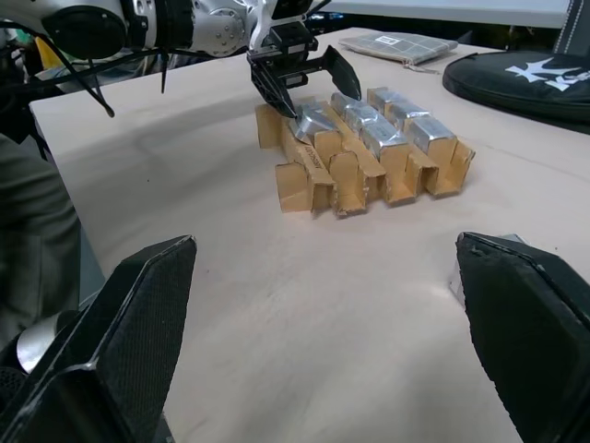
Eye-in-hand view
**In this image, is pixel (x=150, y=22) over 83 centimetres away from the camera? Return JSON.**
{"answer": false}

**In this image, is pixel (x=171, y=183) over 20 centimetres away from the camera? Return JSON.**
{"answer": true}

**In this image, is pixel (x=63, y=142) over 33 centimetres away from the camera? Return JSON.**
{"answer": true}

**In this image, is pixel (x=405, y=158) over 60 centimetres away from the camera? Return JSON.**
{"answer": false}

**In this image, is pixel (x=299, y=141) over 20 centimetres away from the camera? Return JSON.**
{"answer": true}

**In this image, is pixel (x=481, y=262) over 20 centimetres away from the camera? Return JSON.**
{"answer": false}

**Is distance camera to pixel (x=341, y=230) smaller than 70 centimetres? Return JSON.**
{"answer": true}

